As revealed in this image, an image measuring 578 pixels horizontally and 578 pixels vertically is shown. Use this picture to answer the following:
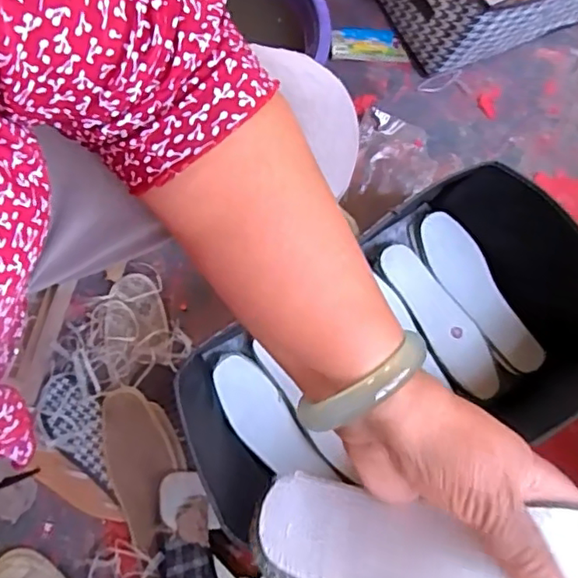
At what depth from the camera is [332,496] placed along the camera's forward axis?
34.4 cm

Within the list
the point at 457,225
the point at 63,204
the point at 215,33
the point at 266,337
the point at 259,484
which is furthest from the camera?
the point at 457,225

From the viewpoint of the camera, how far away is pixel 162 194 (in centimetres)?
29.4

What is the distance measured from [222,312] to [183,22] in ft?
1.883

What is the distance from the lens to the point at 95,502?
753mm

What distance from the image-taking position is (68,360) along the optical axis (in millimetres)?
746

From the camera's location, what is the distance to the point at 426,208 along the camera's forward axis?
834 millimetres

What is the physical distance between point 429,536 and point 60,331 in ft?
1.918

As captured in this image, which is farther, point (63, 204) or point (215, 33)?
point (63, 204)

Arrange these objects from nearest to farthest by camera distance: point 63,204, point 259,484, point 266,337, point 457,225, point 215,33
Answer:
point 215,33 < point 266,337 < point 63,204 < point 259,484 < point 457,225

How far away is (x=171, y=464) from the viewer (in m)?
0.742

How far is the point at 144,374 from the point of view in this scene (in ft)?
2.495

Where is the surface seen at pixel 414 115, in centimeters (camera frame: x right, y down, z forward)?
(19.2, -26.9, 87.4)

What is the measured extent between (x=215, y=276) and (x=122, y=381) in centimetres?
49.9

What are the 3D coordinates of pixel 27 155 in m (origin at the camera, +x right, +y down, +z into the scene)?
(-0.129, -0.065, 0.267)

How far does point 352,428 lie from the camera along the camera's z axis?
1.014 ft

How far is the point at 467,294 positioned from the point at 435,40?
370mm

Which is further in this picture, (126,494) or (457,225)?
(457,225)

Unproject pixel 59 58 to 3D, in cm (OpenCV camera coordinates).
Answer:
(-9.6, -9.5, 21.9)

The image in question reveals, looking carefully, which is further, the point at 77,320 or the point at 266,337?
the point at 77,320

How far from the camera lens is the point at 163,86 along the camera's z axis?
26.3 centimetres

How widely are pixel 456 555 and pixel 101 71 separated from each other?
11.18 inches

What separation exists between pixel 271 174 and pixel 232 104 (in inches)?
1.60
